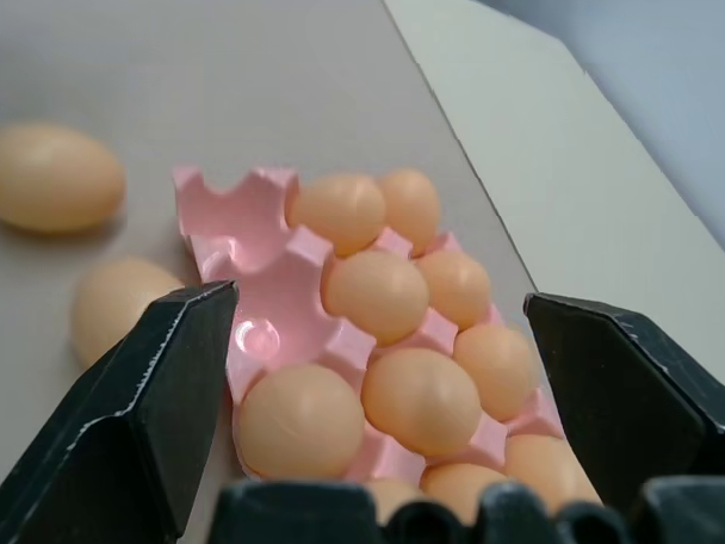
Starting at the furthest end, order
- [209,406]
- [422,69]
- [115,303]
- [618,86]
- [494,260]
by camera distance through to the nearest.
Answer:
[618,86] > [422,69] > [494,260] > [115,303] > [209,406]

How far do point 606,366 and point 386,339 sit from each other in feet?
0.348

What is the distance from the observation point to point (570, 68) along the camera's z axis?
0.684 meters

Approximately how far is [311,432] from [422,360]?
0.055m

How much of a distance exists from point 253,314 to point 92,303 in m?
0.059

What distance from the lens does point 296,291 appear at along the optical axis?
0.610 feet

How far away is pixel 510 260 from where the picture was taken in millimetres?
308

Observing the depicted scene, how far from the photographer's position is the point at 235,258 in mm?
196

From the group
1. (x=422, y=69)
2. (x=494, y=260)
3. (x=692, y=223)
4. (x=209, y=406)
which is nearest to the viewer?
(x=209, y=406)

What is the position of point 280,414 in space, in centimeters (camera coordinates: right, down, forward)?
(-2.3, 4.1, 13.4)

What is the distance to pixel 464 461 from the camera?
16.0 centimetres

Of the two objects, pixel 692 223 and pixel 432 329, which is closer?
pixel 432 329

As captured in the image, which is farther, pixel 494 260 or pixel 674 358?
pixel 494 260

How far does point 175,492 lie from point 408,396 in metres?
0.106

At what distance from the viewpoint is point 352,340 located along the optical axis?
17.2 cm

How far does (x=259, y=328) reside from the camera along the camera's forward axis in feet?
0.612

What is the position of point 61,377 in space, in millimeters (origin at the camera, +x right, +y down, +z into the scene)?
(-98, 34, 149)

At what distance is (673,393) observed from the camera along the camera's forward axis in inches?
2.45

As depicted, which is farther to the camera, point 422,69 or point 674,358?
point 422,69

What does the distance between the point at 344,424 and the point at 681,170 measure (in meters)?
0.626

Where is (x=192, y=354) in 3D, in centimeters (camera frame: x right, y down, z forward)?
(-2.7, 1.3, 7.3)

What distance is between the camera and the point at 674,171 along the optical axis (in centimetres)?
59.3

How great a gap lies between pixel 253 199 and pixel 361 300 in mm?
69
